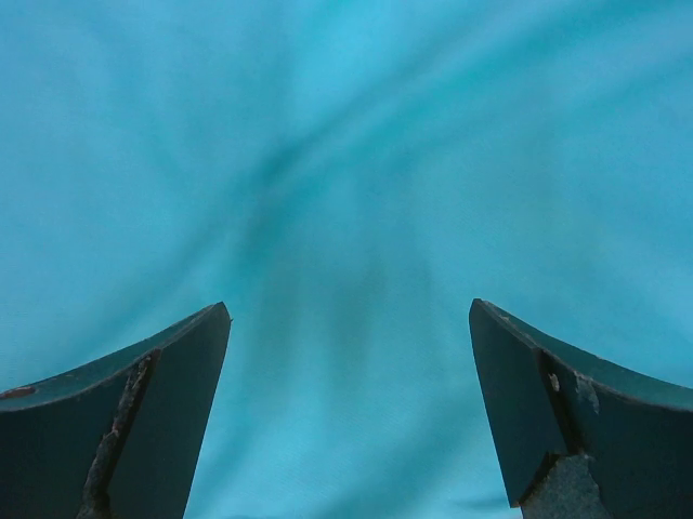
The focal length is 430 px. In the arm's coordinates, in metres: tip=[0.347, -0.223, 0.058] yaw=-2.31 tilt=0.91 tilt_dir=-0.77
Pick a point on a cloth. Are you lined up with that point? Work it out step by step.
Cloth: at (340, 170)
Where the gripper would land if lowered vertically: (345, 305)
Error right in the picture: about -0.002 m
Error up in the picture: about 0.062 m
Picture right, in the arm's axes = (cos(yaw), sin(yaw)) = (cos(-2.31), sin(-2.31)) = (-0.674, -0.739)
Picture up, in the arm's axes = (-sin(yaw), cos(yaw)) = (0.739, -0.674)
Move = error right * picture right + error up * picture up = -0.002 * (-0.674, -0.739) + 0.062 * (0.739, -0.674) = (0.047, -0.040) m
Target = tip + move = (0.347, -0.223) + (0.047, -0.040) = (0.394, -0.263) m
Distance to move = sqrt(0.047^2 + (-0.040)^2) = 0.062 m
Lined up (within 0.02 m)? 0.062 >= 0.02, so no
